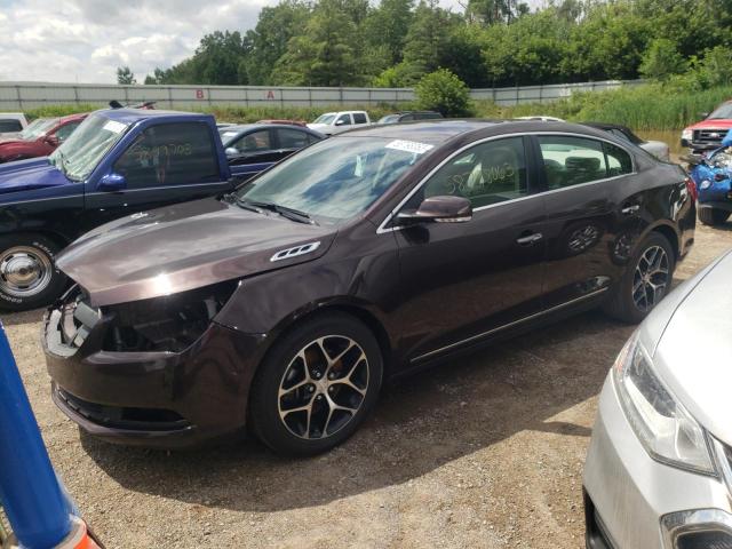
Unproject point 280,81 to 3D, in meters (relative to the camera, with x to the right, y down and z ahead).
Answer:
(-9.20, -20.81, 64.88)

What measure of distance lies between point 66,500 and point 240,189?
2991 millimetres

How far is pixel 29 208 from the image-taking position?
5.23 m

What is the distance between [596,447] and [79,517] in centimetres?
161

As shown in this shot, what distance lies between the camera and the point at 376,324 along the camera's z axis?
318cm

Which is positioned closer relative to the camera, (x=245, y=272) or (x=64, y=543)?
(x=64, y=543)

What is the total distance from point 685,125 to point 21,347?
799 inches

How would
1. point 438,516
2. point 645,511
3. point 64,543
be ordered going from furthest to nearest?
point 438,516
point 645,511
point 64,543

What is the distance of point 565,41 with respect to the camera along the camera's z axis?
2351 inches

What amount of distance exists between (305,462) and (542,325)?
191cm

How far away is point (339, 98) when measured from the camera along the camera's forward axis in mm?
44500

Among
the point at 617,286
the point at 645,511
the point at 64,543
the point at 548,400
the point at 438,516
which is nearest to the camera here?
the point at 64,543

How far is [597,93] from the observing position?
4172 cm

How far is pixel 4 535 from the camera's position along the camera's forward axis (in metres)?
1.38

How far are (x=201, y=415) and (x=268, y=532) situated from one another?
578 millimetres

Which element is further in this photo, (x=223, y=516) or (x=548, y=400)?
(x=548, y=400)

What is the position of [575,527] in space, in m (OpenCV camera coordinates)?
(0.89, 1.08, 2.56)

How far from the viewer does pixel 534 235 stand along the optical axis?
3.80 metres

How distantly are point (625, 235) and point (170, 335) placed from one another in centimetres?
326

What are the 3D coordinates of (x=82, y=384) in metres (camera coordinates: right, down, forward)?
(-1.30, 0.51, 2.75)

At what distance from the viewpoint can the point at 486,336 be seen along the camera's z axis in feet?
12.2

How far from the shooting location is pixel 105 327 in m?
2.71
